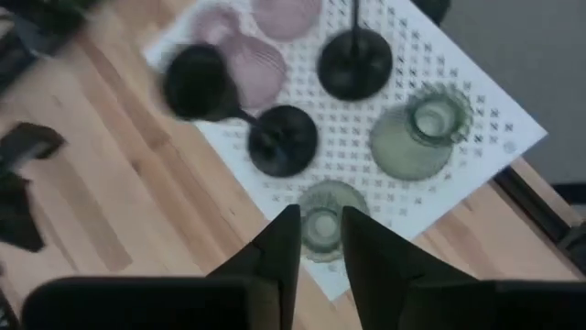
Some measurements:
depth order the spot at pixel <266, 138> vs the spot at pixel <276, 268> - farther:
The spot at pixel <266, 138>.
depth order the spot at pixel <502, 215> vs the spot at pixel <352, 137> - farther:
The spot at pixel <502, 215>.
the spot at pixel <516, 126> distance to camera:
9.5 inches.
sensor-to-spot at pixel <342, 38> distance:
10.2 inches.
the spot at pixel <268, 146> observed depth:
10.4 inches.
